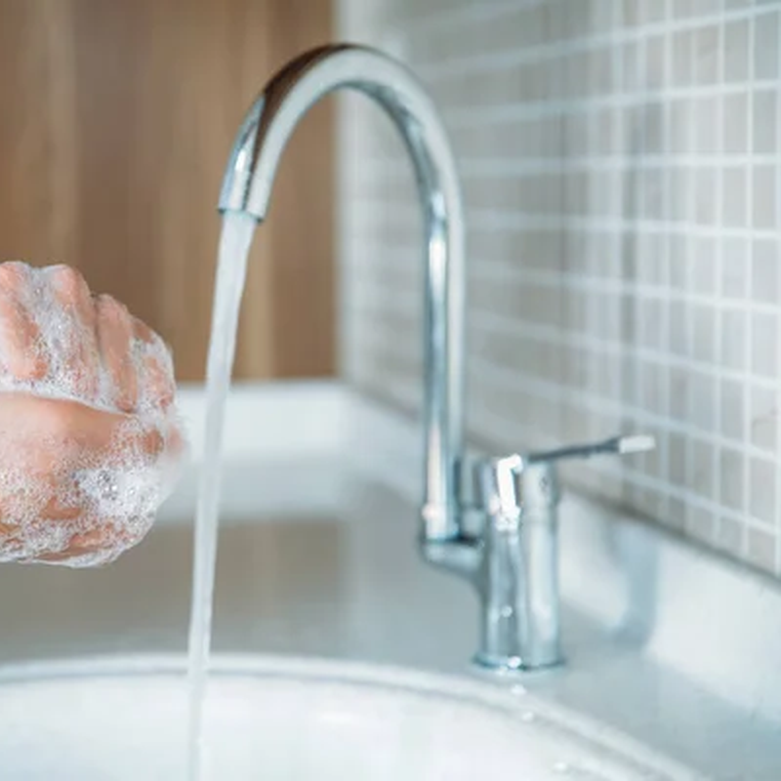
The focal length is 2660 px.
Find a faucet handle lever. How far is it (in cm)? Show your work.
Location: (541, 475)
Edge pixels: (481, 498), (649, 436)
Apparent size = sqrt((649 - 481)**2 + (498 - 436)**2) = 179 px
Actual size ~ 7.5 cm
Depth = focal length * actual size / apparent size = 2660 * 7.5 / 179 = 111.5 cm
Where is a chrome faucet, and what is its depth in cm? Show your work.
Location: (512, 485)
Edge pixels: (319, 51), (547, 666)
Apparent size = sqrt((547 - 319)**2 + (666 - 51)**2) = 656 px
Actual size ~ 27.8 cm
Depth = focal length * actual size / apparent size = 2660 * 27.8 / 656 = 112.7 cm
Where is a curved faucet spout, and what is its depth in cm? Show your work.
Location: (438, 229)
Edge pixels: (317, 49), (457, 534)
Apparent size = sqrt((457 - 317)**2 + (534 - 49)**2) = 505 px
Actual size ~ 21.7 cm
Depth = focal length * actual size / apparent size = 2660 * 21.7 / 505 = 114.3 cm
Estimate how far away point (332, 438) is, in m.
1.701
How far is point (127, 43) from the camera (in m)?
1.672
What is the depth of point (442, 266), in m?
1.166
